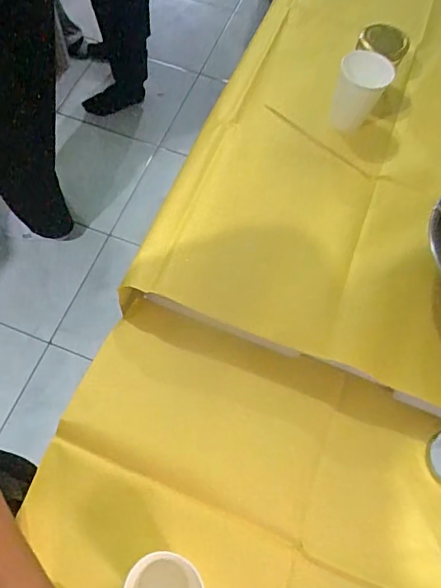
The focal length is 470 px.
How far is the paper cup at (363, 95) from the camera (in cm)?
69.8
